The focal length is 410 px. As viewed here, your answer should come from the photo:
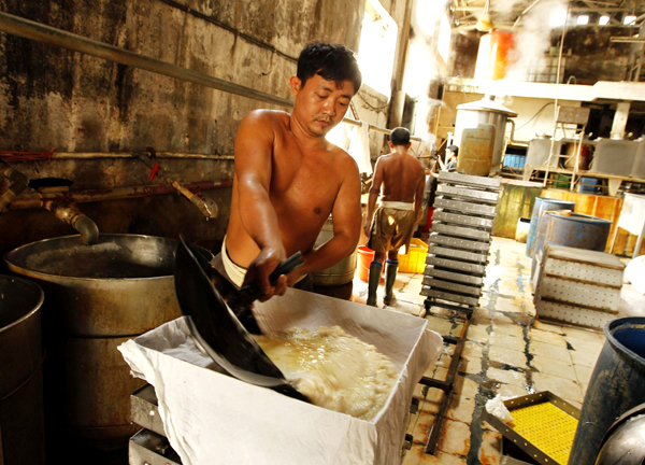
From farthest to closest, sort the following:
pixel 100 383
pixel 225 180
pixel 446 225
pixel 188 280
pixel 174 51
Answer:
pixel 446 225 > pixel 225 180 > pixel 174 51 > pixel 100 383 > pixel 188 280

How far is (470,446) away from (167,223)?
3198 mm

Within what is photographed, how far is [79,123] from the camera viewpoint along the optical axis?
2904 mm

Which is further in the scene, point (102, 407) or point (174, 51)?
point (174, 51)

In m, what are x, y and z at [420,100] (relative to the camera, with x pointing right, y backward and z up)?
(3.33, -13.87, 4.45)

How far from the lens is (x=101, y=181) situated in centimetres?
314

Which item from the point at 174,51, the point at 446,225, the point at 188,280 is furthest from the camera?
the point at 446,225

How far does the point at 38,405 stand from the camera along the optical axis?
1933 mm

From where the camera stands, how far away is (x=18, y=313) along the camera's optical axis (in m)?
2.05

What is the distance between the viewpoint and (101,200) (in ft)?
10.1

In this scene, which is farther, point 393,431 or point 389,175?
point 389,175

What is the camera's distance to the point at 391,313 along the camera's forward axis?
1.82 meters

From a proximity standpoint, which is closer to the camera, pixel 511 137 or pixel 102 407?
pixel 102 407

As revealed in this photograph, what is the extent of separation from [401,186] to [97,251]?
13.9ft

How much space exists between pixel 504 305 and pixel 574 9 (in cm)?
1596

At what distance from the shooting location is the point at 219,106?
4.29 m

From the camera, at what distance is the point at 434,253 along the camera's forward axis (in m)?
5.68

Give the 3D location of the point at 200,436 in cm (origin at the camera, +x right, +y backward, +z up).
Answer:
(-35, -119, -59)

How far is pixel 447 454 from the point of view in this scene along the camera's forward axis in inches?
119

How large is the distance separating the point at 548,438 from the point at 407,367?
2.48m

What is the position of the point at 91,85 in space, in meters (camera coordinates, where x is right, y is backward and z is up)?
(-1.65, -2.94, 1.05)

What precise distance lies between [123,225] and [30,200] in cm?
105

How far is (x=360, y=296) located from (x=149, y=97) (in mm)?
3961
